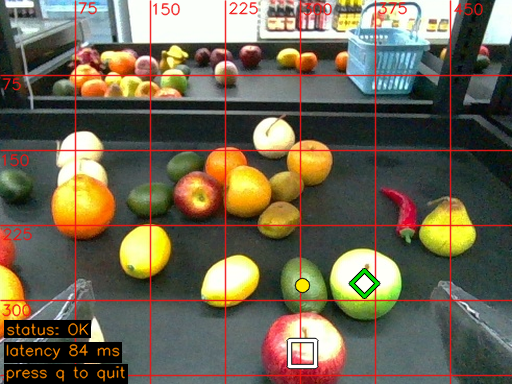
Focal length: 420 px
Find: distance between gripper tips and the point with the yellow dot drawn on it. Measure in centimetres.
Approx. 44.1 cm

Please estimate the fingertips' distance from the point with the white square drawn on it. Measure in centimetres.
Approx. 33.5 cm

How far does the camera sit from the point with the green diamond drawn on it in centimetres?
Approx. 50.6 cm

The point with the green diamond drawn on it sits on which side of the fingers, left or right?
Right

